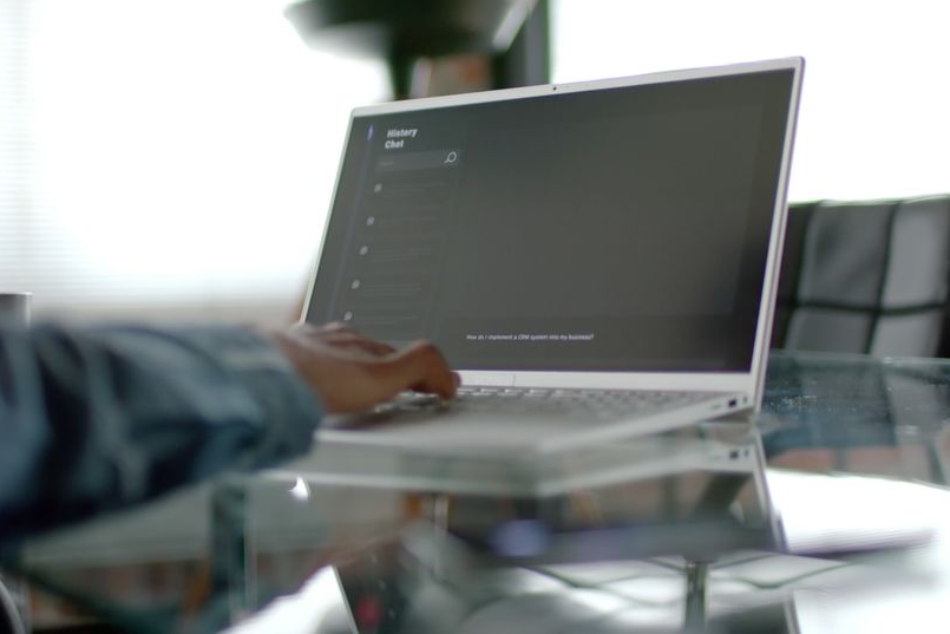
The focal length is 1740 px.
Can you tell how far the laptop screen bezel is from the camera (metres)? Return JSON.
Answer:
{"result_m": 1.23}
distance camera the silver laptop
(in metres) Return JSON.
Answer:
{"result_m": 1.30}
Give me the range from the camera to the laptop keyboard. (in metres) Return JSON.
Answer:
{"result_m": 1.13}
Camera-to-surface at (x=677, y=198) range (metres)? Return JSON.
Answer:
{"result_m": 1.26}
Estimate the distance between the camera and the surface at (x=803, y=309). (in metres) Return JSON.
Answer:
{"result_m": 1.86}
